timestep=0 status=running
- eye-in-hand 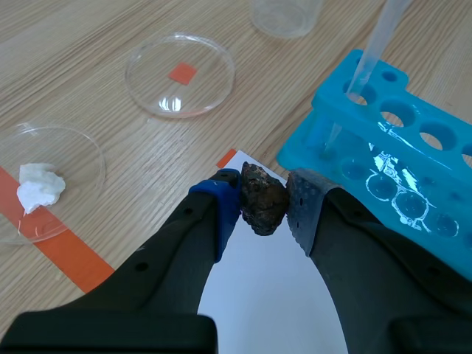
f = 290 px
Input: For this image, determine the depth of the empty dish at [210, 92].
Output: Roughly 0.24 metres.
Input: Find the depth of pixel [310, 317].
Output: About 0.17 metres from the camera.
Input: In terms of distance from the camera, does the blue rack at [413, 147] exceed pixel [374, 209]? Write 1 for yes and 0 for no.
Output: 0
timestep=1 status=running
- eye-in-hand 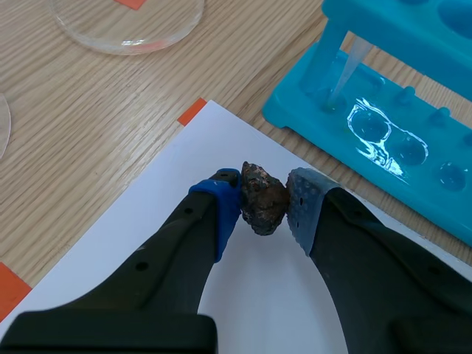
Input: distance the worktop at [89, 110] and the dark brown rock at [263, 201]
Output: The distance is about 0.10 metres.
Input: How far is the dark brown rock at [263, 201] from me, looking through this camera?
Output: I'd estimate 0.12 metres.
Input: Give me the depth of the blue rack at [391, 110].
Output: The camera is 0.15 metres from the blue rack at [391, 110].
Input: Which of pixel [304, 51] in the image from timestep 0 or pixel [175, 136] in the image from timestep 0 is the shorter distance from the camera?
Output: Pixel [175, 136] in the image from timestep 0 is nearer.
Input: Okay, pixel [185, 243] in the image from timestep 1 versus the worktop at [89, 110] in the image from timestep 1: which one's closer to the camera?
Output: Should be pixel [185, 243] in the image from timestep 1.
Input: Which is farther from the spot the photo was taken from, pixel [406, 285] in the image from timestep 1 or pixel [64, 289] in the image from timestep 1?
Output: I think pixel [64, 289] in the image from timestep 1.
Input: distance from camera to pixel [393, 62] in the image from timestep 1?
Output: Roughly 0.18 metres.
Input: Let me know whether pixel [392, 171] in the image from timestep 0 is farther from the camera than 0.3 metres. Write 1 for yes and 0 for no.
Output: 0
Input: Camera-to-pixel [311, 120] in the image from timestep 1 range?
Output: It's roughly 0.14 metres from the lens.
